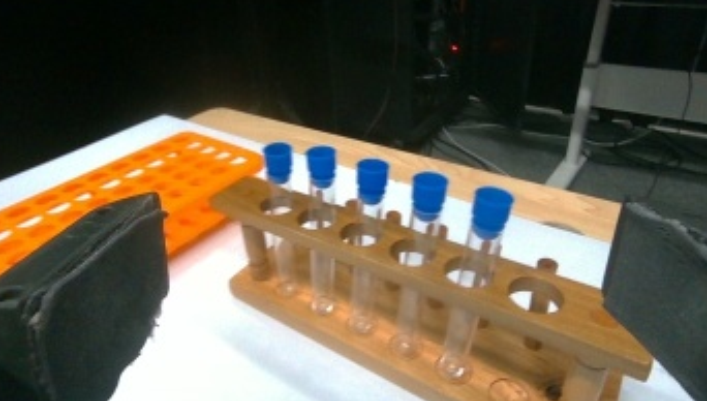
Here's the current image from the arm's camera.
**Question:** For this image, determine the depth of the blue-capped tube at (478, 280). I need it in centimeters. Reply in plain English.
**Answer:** The distance from the camera to the blue-capped tube at (478, 280) is 20.8 cm.

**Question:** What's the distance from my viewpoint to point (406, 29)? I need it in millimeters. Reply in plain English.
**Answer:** Relative to the camera, point (406, 29) sits at a depth of 1542 mm.

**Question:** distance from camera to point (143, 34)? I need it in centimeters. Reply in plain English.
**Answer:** The camera is separated from point (143, 34) by 128.1 cm.

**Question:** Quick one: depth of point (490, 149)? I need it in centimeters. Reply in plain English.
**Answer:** Looking through the camera, point (490, 149) is about 189.7 cm away.

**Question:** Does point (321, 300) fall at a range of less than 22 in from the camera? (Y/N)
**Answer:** Y.

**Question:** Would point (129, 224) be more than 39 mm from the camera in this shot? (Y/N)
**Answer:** Y.

